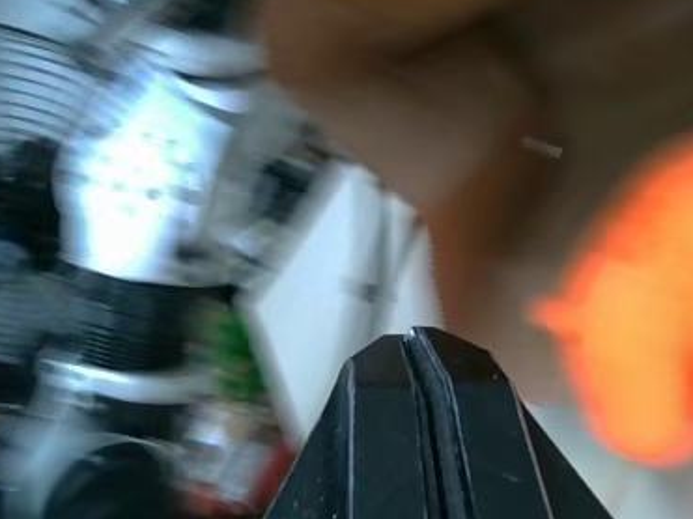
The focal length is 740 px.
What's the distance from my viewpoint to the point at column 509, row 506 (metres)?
About 0.061 meters

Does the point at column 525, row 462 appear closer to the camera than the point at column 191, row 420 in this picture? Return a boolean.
True

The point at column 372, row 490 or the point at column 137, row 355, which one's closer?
The point at column 372, row 490

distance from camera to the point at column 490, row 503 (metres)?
About 0.061 meters

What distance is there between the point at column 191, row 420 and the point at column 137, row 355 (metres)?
About 0.039 meters

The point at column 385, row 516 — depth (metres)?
About 0.060 meters

